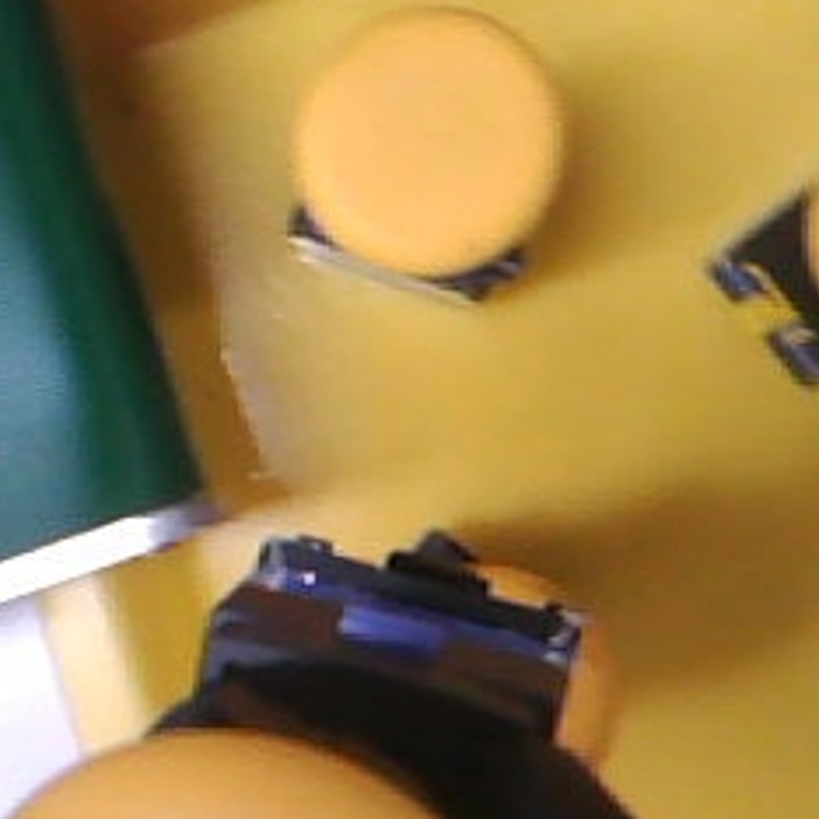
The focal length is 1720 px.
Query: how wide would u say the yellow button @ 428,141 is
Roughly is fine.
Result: 4 cm.
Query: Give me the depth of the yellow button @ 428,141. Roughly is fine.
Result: 24 cm.
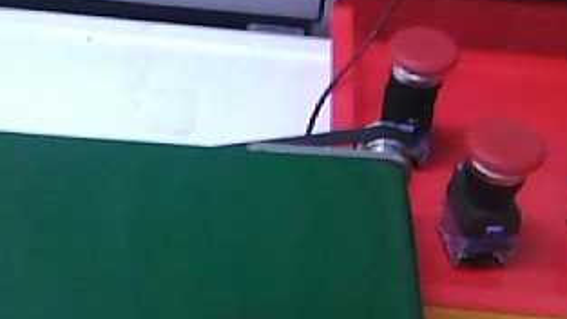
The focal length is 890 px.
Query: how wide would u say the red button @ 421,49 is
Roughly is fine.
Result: 4 cm.
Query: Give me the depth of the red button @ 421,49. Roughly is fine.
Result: 48 cm.
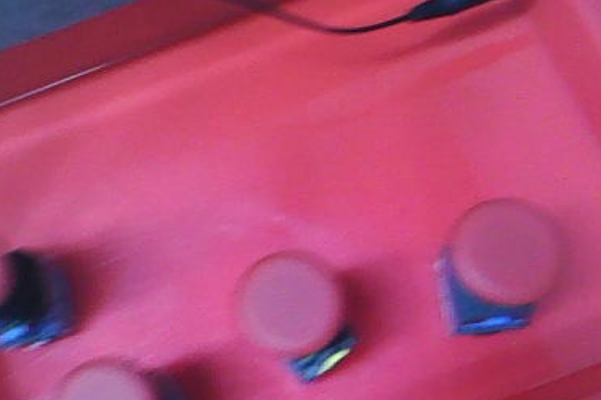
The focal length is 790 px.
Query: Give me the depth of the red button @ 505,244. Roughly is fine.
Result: 27 cm.
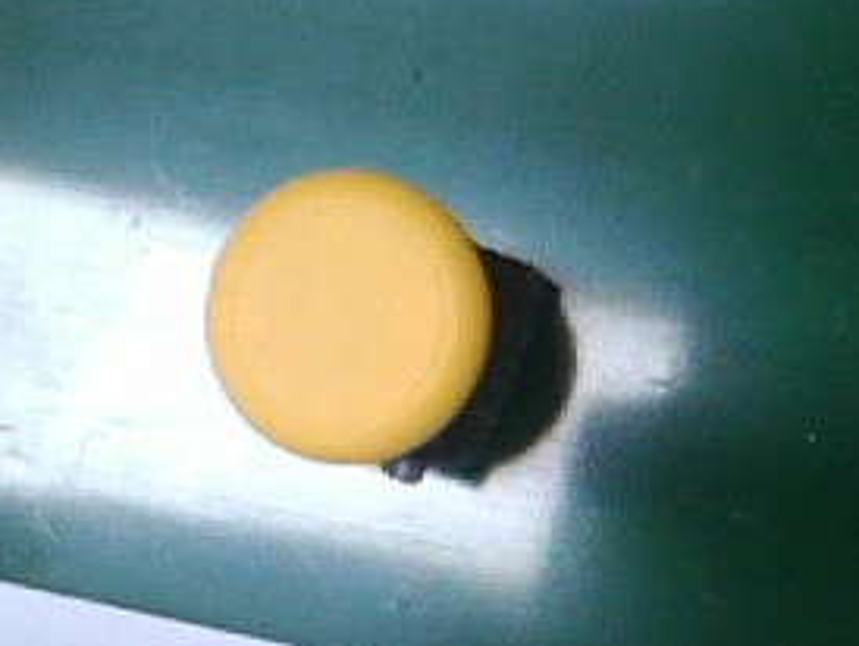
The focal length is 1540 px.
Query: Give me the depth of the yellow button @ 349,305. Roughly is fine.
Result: 20 cm.
